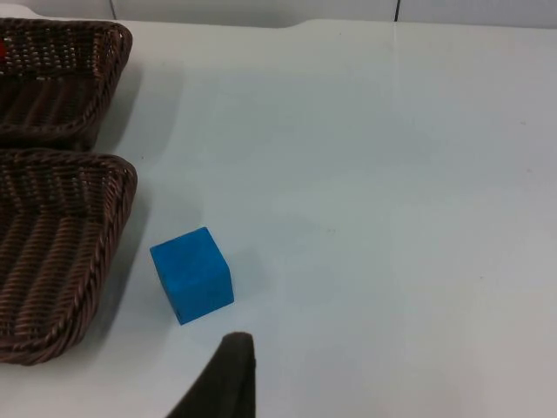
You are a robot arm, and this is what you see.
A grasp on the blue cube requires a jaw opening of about 5 centimeters.
